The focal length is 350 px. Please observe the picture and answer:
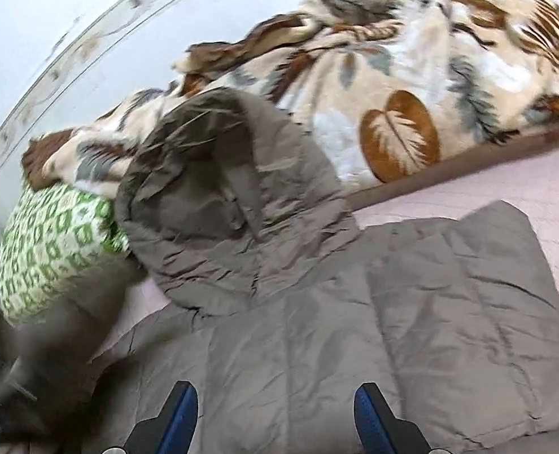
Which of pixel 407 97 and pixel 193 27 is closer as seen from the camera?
pixel 407 97

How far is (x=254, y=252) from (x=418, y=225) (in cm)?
22.9

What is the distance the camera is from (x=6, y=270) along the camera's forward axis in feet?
2.065

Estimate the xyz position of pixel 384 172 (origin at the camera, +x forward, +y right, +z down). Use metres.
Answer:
(0.458, 0.141, -0.078)

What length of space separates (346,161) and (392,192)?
77mm

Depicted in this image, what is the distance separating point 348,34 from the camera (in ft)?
1.677

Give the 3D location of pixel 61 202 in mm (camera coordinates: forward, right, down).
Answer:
(544, -391, -63)

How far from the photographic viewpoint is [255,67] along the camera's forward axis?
53.6cm

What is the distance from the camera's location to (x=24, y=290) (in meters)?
0.603

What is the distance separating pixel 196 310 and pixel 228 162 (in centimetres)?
19.1

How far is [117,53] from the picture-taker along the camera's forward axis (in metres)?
0.724

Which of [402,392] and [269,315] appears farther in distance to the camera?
[269,315]

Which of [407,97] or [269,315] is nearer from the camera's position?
[269,315]

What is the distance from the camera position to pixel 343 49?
0.495 m

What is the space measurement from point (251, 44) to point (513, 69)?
0.417 meters

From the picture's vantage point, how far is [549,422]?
11.5 centimetres

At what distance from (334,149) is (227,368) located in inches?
13.14

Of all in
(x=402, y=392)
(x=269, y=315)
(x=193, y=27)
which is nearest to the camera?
(x=402, y=392)

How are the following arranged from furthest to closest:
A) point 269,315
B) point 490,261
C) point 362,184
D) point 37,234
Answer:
1. point 37,234
2. point 362,184
3. point 269,315
4. point 490,261

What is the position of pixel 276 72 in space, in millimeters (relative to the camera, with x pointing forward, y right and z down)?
(501, -3, -241)

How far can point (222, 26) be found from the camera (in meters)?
0.688

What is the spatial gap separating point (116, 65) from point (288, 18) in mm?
466

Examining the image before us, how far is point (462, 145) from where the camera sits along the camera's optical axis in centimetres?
40.6
